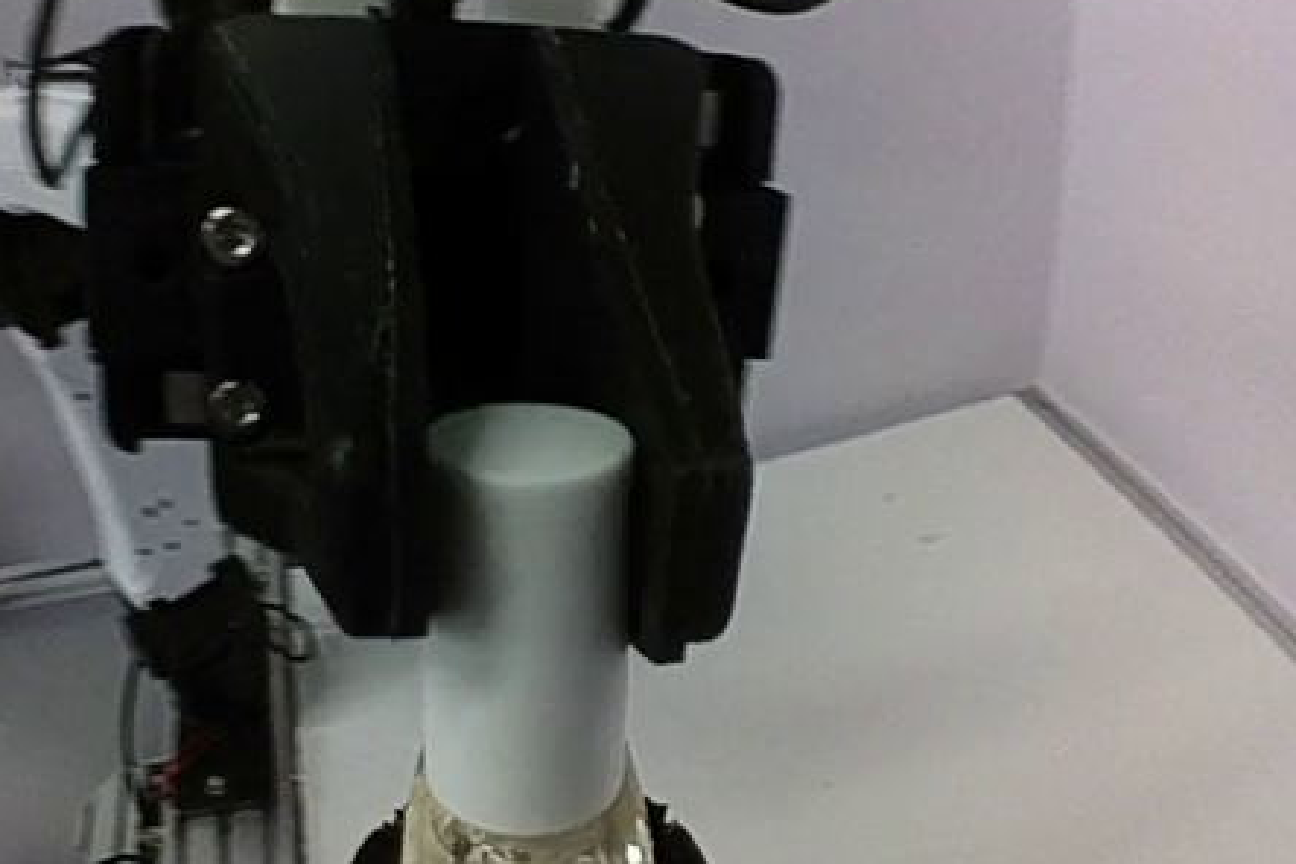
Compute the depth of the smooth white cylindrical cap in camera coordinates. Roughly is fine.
about 3 in

